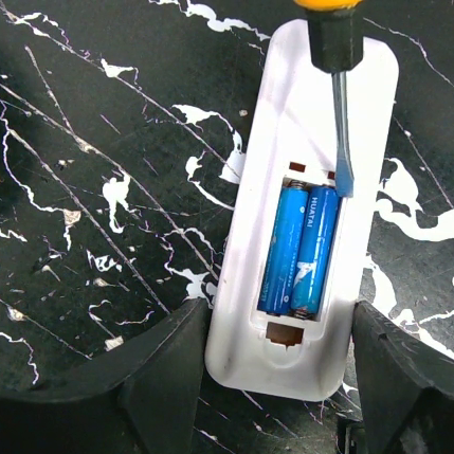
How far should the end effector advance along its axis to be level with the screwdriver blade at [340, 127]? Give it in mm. Around 24 mm forward.
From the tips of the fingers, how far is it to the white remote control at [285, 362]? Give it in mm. 20 mm from the fingertips.
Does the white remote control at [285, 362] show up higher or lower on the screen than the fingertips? In the image, the white remote control at [285, 362] appears lower than the fingertips.
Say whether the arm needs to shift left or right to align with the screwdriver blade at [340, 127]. Easy: right.
